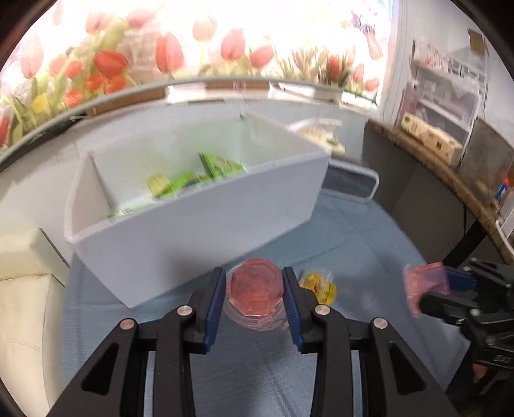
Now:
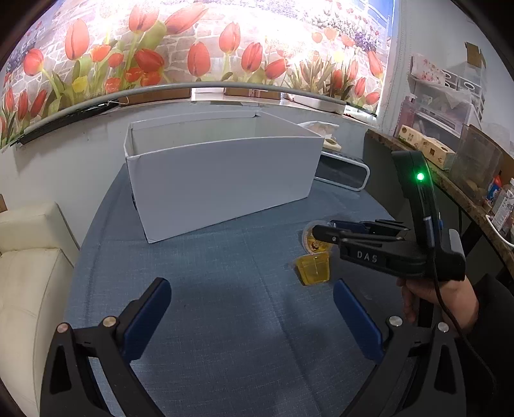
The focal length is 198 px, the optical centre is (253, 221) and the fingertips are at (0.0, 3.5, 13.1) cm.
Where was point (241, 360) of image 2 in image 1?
out of view
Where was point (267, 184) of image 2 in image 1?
[258, 221]
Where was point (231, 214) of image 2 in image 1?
[215, 261]
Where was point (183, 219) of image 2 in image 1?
[159, 281]
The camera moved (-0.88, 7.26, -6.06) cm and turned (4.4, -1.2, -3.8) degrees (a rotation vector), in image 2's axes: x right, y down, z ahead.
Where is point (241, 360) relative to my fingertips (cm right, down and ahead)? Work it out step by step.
Same point in image 1: out of view, so can't triangulate
Depth ≈ 14.4 cm
Right of the camera ≈ -1.1 cm
Down from the camera ≈ 12.3 cm
From the fingertips = (right, down, depth) - fingertips = (-1.1, 12.3, 14.4) - (0.0, 3.5, 13.1) = (-1.1, 8.8, 1.3) cm
Between the fingers? no
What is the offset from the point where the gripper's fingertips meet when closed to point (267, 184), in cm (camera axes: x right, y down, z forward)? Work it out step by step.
Same point in image 1: (258, 221)
Lens distortion: small
Corrected for the turn = (258, 221) rotated by (-4.4, 1.2, 3.8) degrees = (262, 237)
Disparity in y = 237 - 184 = 53 px
Pixels from centre = 237 - 221 = 16 px
Depth = (focal length · move down - pixels from centre · move ahead) / disparity = (198 · 7.26 - 16 · (-6.06)) / 53 = (1437.48 - (-96.96)) / 53 = 1534.44 / 53 = 29.0 cm
Right of the camera ≈ 2.1 cm
Down from the camera ≈ -5.6 cm
From the fingertips = (right, down, depth) - fingertips = (2.1, -5.6, 29.0) - (0.0, 3.5, 13.1) = (2.1, -9.1, 15.9) cm
Between the fingers? no
